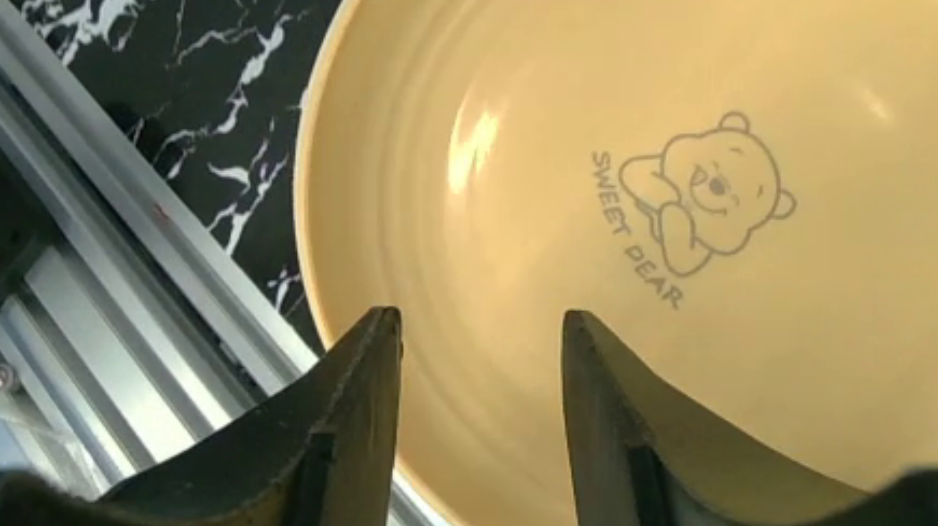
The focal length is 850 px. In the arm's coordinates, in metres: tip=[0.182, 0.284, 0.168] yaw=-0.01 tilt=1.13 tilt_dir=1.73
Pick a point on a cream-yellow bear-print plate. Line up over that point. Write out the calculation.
Cream-yellow bear-print plate: pixel (762, 65)
Spot straight below the gripper: (643, 372)
Gap right in the image ~ 0.049 m
Gap up in the image ~ 0.069 m
Image right, in the arm's axes = (cos(yaw), sin(yaw)) = (cos(-0.01), sin(-0.01)) = (1.000, -0.010)
Image up, in the arm's axes = (-sin(yaw), cos(yaw)) = (0.010, 1.000)
Move = gap right * image right + gap up * image up = 0.049 * (1.000, -0.010) + 0.069 * (0.010, 1.000) = (0.050, 0.069) m
New position = tip + move = (0.182, 0.284) + (0.050, 0.069) = (0.232, 0.353) m
Length of the move = sqrt(0.050**2 + 0.069**2) = 0.085 m
Lined up before the move (within 0.02 m)? 0.085 >= 0.02, so no
